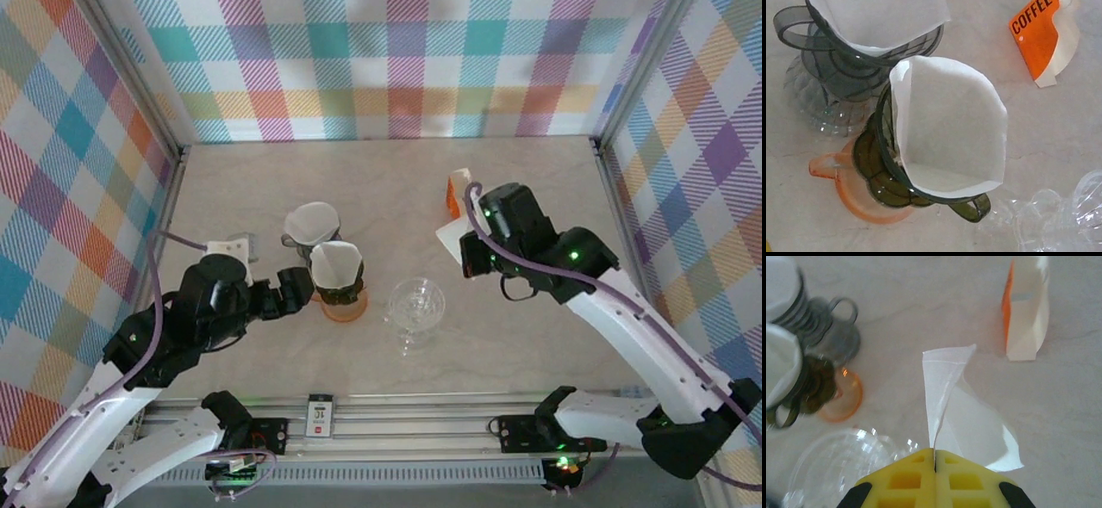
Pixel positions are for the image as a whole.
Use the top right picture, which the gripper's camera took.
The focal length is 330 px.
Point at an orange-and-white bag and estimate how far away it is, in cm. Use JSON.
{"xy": [1045, 28], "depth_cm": 51.2}
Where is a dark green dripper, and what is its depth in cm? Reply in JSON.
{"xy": [877, 169], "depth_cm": 28.3}
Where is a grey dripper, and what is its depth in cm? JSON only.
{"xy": [840, 72], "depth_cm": 28.8}
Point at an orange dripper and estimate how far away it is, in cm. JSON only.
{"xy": [856, 198], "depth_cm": 33.8}
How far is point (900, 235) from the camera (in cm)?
36.4
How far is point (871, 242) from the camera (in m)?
0.347
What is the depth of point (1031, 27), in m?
0.534
